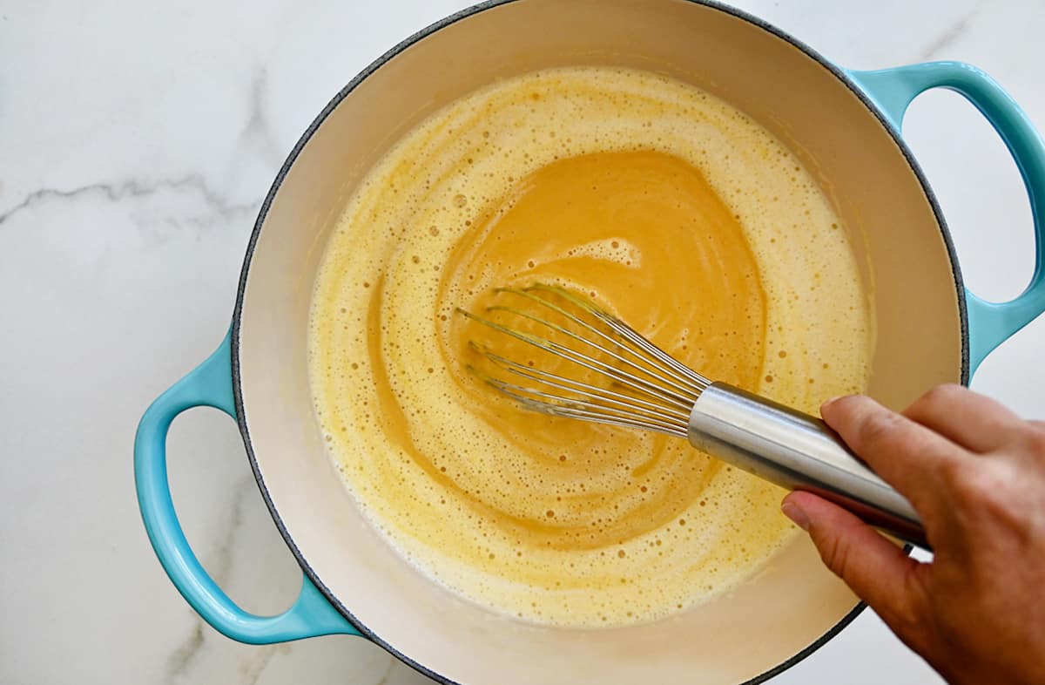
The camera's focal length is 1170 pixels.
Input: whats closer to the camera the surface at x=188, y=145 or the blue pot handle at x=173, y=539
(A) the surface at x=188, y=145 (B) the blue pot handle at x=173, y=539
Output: (B) the blue pot handle at x=173, y=539
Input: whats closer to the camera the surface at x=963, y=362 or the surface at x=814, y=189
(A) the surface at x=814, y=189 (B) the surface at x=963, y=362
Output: (B) the surface at x=963, y=362
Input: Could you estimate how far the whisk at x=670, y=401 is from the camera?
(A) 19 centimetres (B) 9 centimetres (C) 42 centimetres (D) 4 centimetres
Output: (C) 42 centimetres
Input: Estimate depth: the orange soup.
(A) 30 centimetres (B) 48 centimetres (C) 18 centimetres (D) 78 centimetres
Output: (B) 48 centimetres
